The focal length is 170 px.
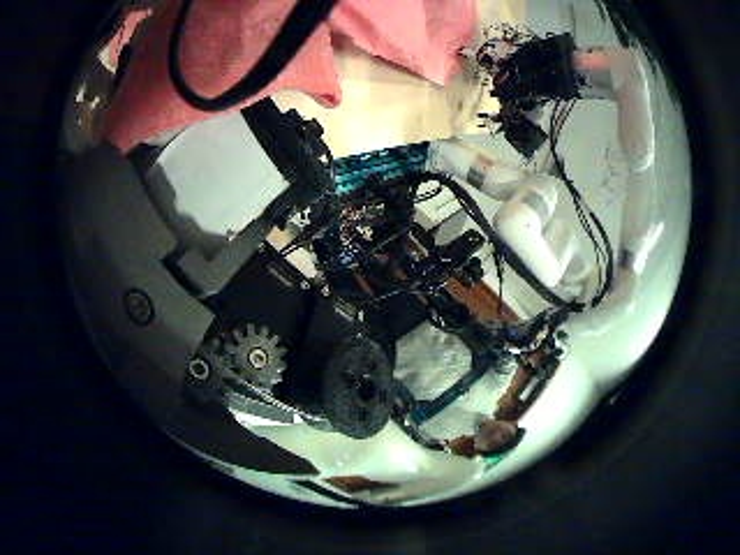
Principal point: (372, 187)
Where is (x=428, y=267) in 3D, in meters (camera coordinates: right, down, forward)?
(0.079, 0.111, 0.225)

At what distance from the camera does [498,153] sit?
3.322 ft

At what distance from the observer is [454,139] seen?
42.5cm

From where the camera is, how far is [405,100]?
287 mm

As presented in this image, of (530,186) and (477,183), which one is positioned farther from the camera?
(477,183)

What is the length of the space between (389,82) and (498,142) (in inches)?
43.26

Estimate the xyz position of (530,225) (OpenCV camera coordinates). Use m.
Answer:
(0.278, 0.067, 0.235)

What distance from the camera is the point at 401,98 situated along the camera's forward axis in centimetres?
28.0

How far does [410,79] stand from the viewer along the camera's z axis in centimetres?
26.7

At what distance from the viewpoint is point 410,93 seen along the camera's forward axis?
11.16 inches

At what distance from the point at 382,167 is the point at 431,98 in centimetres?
18.7

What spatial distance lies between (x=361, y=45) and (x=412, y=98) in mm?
133

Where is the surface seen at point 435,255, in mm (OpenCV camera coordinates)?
(91, 98, 234)

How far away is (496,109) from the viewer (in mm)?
453

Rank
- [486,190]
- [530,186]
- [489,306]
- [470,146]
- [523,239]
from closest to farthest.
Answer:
[523,239] < [530,186] < [486,190] < [470,146] < [489,306]

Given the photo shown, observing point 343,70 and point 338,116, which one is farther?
point 338,116

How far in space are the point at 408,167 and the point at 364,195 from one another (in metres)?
0.139

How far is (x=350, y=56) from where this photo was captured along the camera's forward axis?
20.4 cm

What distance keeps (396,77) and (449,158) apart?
255 mm

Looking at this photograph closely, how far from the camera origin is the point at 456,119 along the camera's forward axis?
15.00 inches

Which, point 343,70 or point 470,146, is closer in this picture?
point 343,70

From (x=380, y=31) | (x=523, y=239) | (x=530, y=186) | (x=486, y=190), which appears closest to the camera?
(x=380, y=31)

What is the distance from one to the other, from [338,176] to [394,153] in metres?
0.143
